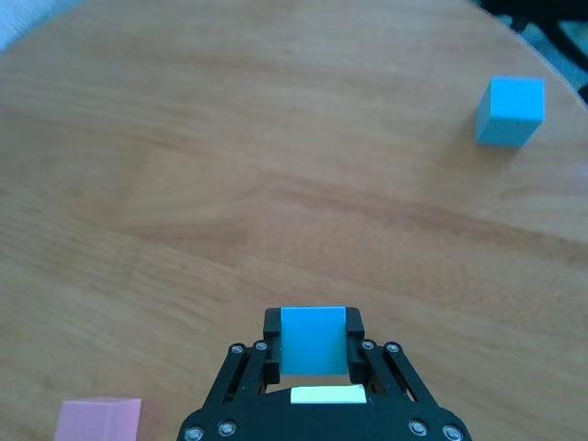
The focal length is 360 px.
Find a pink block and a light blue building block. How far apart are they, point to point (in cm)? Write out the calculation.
Pink block: pixel (98, 418), depth ≈ 19.1 cm
Light blue building block: pixel (511, 109), depth ≈ 21.7 cm
Difference in the image plane ≈ 29.4 cm
Depth difference = 21.7 - 19.1 = 2.6 cm
Total distance = sqrt(difference in the image plane^2 + depth difference^2) = sqrt(29.4^2 + 2.6^2) = 29.5 cm
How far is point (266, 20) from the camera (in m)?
0.322
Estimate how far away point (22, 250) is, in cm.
27.6
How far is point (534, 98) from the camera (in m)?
0.218
